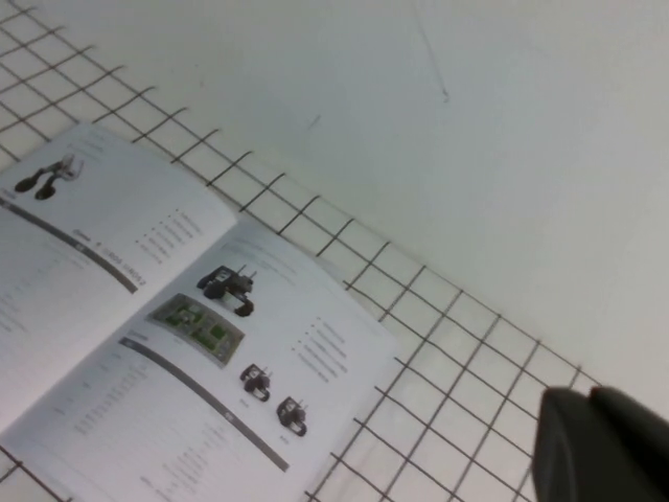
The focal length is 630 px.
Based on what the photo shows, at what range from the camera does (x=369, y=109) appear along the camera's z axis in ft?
1.898

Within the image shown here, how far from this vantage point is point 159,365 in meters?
0.520

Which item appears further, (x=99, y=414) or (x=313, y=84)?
(x=313, y=84)

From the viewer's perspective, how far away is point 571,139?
485mm

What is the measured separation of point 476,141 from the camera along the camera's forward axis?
53.7cm

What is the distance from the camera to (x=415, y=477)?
546 mm

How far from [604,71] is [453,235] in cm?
23.1

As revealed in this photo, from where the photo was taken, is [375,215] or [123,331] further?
[375,215]

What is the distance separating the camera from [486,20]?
456 mm

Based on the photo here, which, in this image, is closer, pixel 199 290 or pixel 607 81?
pixel 607 81

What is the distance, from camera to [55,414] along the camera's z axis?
0.477 m

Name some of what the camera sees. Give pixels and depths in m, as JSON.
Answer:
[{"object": "book", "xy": [158, 346], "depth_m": 0.531}]

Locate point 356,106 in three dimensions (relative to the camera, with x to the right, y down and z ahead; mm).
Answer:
(22, -146, 583)

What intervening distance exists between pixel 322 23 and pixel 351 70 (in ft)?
0.151

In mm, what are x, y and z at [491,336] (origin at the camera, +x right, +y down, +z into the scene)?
(164, 74, 655)

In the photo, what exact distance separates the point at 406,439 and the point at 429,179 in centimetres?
24.0

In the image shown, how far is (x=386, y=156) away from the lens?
1.988 feet

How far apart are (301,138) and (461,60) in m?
0.209
